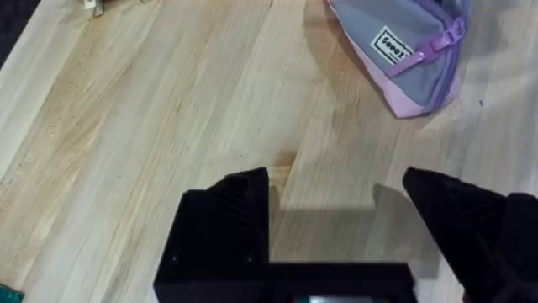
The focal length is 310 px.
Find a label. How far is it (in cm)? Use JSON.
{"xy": [391, 47], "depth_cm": 27.6}
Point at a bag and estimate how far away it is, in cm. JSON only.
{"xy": [406, 33], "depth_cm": 26.0}
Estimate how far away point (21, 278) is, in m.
0.327
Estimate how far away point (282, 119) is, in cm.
33.1
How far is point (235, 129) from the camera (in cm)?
33.6
